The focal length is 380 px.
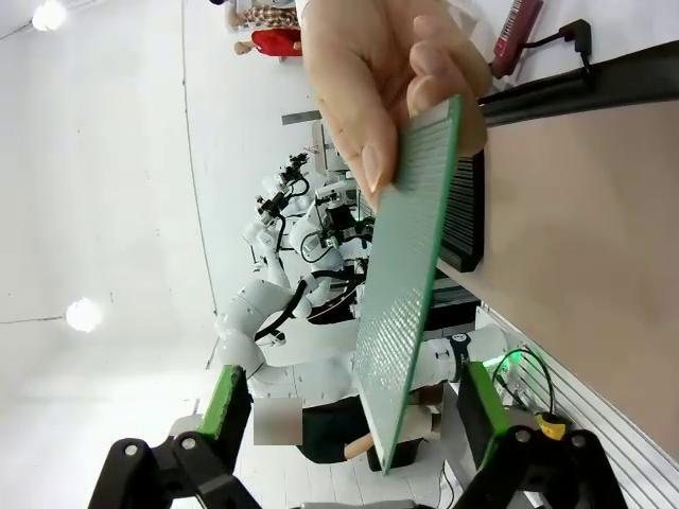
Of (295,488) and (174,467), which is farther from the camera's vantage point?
(295,488)

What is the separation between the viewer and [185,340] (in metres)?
5.245

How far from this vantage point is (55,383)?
13.428ft

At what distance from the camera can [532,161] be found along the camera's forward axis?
506 millimetres

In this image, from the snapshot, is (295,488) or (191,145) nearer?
(295,488)

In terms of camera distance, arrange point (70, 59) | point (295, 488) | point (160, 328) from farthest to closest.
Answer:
point (160, 328), point (70, 59), point (295, 488)

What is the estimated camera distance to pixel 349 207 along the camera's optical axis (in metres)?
0.941

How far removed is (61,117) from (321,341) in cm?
484.0

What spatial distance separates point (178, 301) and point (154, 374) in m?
1.232

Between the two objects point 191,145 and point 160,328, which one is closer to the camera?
point 191,145

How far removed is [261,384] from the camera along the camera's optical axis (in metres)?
0.856

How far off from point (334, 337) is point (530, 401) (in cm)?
413.8

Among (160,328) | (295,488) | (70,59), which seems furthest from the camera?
(160,328)

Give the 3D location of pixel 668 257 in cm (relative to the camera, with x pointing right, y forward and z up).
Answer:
(32.5, 28.0, 0.5)

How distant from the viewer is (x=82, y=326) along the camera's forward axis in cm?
306.7

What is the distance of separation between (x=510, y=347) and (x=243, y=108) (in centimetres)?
460.3

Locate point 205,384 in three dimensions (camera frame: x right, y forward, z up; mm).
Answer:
(-1620, 4210, -1454)

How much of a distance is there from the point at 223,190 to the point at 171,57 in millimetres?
1960

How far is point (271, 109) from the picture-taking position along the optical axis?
4.610 metres

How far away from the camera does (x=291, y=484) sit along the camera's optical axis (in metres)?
2.836

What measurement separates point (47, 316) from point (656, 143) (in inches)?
275.59

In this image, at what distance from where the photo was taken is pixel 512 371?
0.855 meters

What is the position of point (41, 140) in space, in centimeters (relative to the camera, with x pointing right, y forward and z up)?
(-430.7, 409.3, 175.2)
